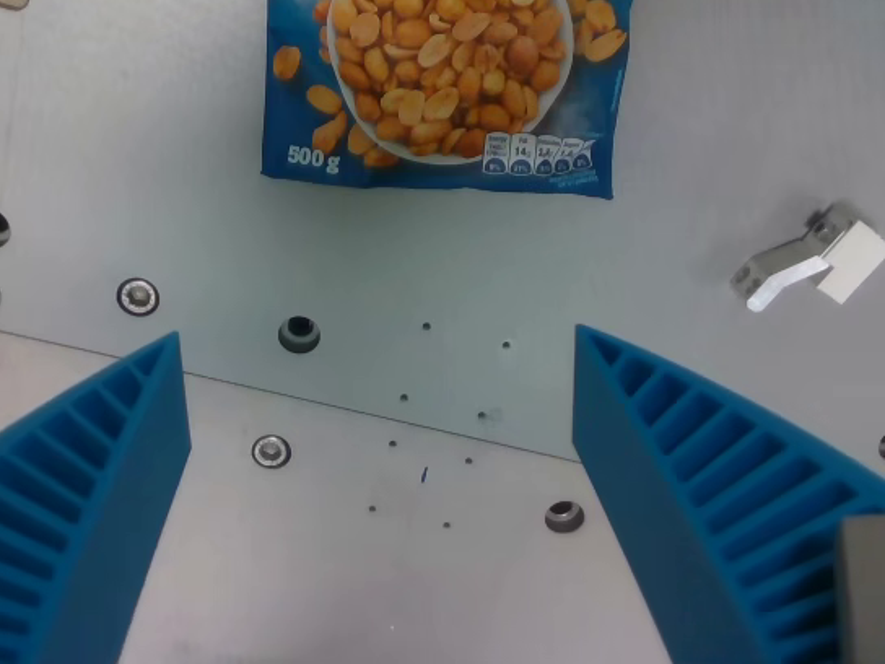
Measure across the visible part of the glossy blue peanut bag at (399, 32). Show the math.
Physical size ≈ 12.9 cm
Opposite edges: (269, 28), (628, 40)
Size in pixels = √((628 − 269)² + (40 − 28)²) = 359 px
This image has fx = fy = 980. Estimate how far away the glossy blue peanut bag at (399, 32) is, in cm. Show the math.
Depth = focal length × physical size / size in pixels = 980 × 12.9 / 359 = 35.2 cm
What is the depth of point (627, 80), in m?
0.385
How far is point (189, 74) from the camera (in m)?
0.384
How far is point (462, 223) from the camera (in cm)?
40.9
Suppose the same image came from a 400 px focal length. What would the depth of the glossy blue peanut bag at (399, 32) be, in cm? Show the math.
Depth = focal length × physical size / size in pixels = 400 × 12.9 / 359 = 14.4 cm
